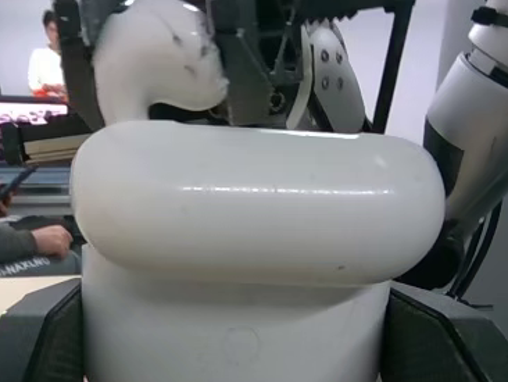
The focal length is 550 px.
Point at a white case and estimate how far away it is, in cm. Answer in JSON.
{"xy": [257, 274], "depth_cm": 8.0}
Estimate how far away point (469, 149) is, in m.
0.312
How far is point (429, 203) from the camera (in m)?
0.078
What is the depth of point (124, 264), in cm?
8.1
